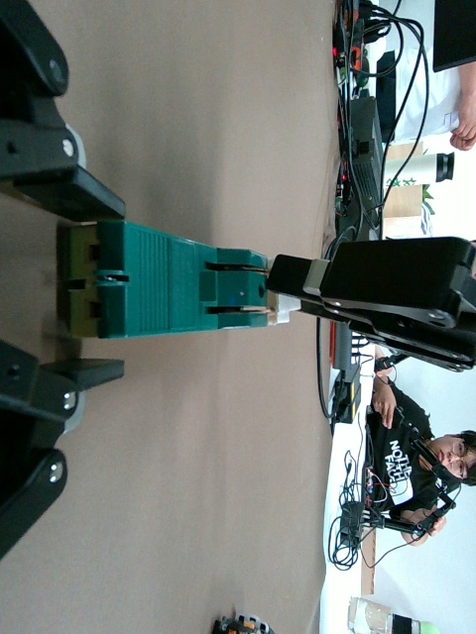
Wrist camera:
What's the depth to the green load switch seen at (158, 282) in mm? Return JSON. {"result_mm": 156}
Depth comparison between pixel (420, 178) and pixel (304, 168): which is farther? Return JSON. {"result": "pixel (420, 178)"}
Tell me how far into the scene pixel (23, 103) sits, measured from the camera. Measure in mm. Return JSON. {"result_mm": 102}
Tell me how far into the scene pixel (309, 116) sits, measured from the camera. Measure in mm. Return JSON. {"result_mm": 479}
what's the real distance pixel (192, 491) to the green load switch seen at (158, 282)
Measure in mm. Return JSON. {"result_mm": 152}
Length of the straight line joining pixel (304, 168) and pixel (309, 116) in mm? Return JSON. {"result_mm": 76}
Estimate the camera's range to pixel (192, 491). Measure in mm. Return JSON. {"result_mm": 243}
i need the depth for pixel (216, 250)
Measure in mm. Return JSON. {"result_mm": 198}
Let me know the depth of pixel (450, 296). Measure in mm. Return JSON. {"result_mm": 137}
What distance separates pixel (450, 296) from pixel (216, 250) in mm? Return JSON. {"result_mm": 109}
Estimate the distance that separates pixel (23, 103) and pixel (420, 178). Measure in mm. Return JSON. {"result_mm": 1063}
